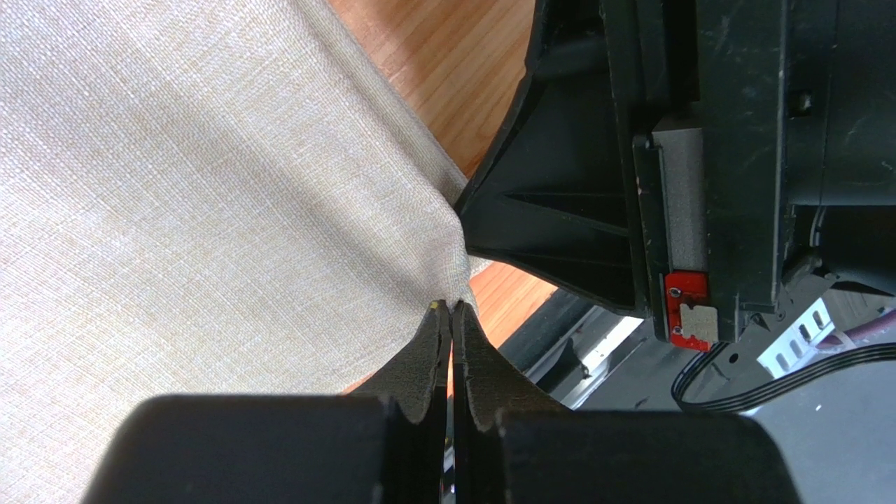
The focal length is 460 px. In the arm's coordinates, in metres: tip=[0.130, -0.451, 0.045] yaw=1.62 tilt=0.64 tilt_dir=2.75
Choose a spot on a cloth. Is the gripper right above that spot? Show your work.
Cloth: at (232, 239)
Where the gripper would land: (439, 297)
Gap right in the picture: about -0.067 m
Gap up in the picture: about 0.023 m
Picture right, in the arm's axes = (cos(yaw), sin(yaw)) = (cos(1.62), sin(1.62)) = (-0.049, 0.999)
Picture up, in the arm's axes = (-sin(yaw), cos(yaw)) = (-0.999, -0.049)
Move = gap right * picture right + gap up * picture up = -0.067 * (-0.049, 0.999) + 0.023 * (-0.999, -0.049) = (-0.020, -0.068) m
Target = tip + move = (0.130, -0.451) + (-0.020, -0.068) = (0.110, -0.519) m
Length of the move = sqrt((-0.020)^2 + (-0.068)^2) = 0.071 m
Lined up (within 0.02 m)? 0.071 >= 0.02, so no
